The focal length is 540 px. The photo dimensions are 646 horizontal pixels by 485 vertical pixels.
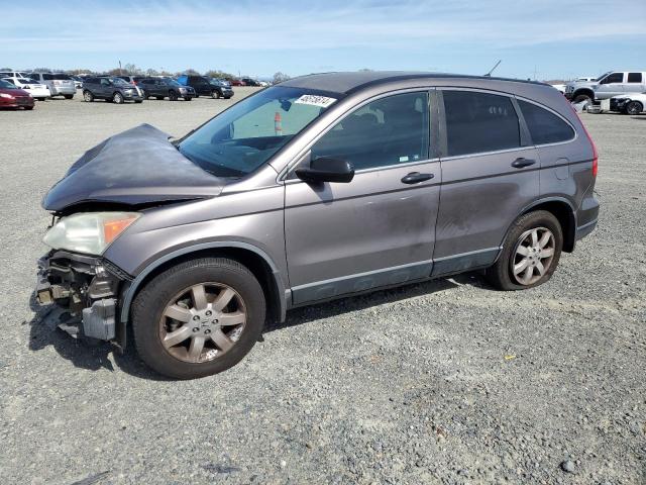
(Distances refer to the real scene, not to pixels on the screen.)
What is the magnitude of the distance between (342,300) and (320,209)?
50.8 inches

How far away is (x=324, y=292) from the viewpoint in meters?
3.73

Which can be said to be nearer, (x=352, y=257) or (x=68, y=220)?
(x=68, y=220)

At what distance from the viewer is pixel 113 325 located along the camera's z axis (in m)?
3.10

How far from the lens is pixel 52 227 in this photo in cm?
320

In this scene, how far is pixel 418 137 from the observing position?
12.9ft

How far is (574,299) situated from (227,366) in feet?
10.0

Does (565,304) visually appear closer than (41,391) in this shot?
No

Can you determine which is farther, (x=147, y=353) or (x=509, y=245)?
(x=509, y=245)

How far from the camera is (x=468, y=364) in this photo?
365 centimetres

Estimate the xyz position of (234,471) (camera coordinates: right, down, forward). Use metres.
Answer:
(-0.44, 1.13, 2.66)

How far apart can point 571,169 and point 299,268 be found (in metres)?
2.65

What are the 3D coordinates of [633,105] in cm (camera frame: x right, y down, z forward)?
(1506, -664, 2614)

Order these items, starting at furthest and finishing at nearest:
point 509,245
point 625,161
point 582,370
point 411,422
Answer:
point 625,161
point 509,245
point 582,370
point 411,422

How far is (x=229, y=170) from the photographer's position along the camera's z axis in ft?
11.9

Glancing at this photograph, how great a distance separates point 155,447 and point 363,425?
1120 millimetres

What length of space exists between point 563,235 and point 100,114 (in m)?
22.8

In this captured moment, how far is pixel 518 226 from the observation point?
4492 mm

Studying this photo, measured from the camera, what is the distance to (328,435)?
9.59ft

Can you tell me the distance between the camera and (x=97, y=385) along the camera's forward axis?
3338 millimetres

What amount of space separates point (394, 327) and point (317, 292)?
2.57 ft

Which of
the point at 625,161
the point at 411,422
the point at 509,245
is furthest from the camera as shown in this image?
the point at 625,161

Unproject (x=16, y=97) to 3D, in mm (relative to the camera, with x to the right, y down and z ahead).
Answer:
(-14063, -6649, 24734)
